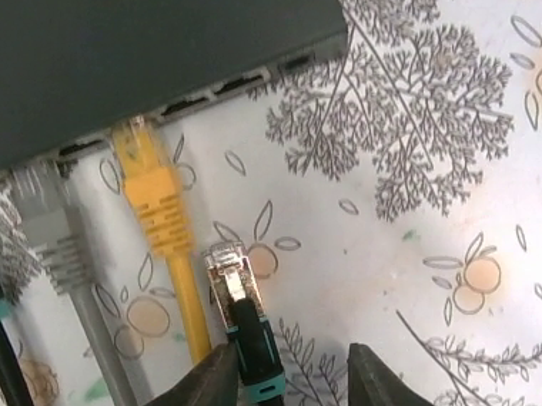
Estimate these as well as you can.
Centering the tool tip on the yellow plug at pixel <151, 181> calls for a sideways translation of 3.5 cm left.
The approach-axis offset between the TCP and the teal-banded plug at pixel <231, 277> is 1.9 cm.
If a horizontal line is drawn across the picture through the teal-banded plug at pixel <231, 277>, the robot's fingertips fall below it.
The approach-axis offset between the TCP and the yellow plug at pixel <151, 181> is 2.7 cm.
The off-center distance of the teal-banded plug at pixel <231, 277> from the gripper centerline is 1.6 cm left.
